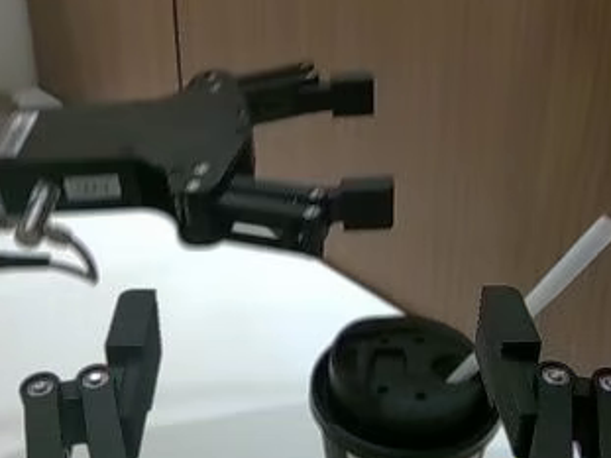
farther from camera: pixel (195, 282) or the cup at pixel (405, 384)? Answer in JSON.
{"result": "pixel (195, 282)"}
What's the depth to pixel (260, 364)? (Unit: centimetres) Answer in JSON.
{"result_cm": 53.6}
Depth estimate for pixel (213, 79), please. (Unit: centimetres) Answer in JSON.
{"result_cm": 32.3}
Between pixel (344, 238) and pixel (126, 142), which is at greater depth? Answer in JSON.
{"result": "pixel (344, 238)"}
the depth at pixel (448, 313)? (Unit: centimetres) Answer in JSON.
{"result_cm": 55.2}
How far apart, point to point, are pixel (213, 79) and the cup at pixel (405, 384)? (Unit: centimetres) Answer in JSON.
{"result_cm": 16.2}
